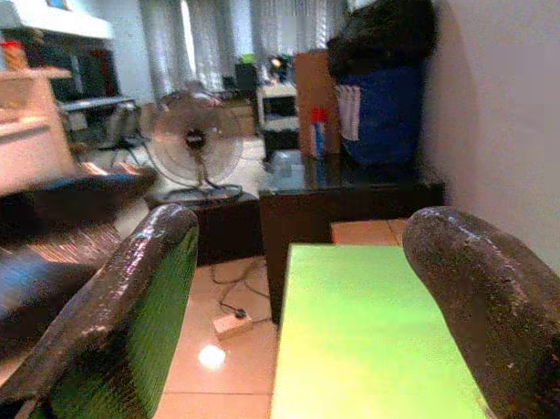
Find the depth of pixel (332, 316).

525 mm

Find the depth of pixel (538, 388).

61 mm

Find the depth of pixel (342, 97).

1200 mm

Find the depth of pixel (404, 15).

1010 mm

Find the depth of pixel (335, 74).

1175 mm

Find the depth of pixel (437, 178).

1006 mm

